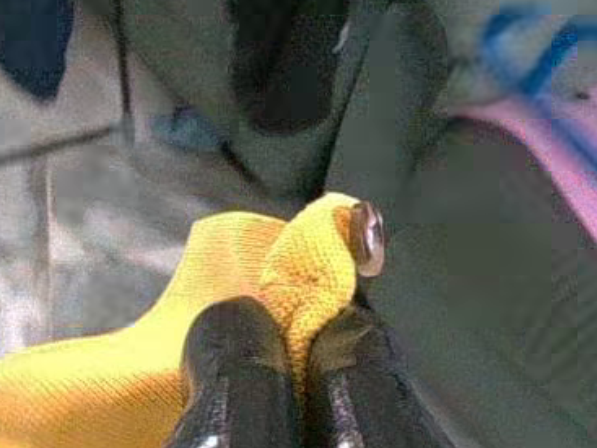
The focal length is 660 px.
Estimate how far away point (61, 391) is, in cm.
11.3
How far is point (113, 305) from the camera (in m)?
1.040
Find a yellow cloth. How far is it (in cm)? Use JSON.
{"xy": [46, 443], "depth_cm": 11.5}
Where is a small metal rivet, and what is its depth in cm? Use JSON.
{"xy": [366, 243], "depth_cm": 9.5}
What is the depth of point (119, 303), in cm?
104.5
